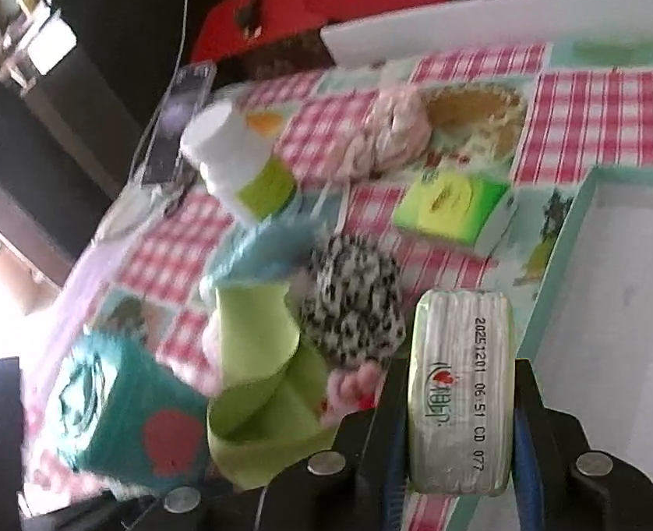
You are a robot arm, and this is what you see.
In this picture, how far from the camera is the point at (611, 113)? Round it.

About 28 centimetres

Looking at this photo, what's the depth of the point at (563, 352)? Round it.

About 20 centimetres

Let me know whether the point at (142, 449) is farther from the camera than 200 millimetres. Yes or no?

Yes

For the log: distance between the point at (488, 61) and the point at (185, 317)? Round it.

About 33 centimetres

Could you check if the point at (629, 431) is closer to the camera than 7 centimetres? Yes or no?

No

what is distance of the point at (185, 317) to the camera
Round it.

About 38 centimetres

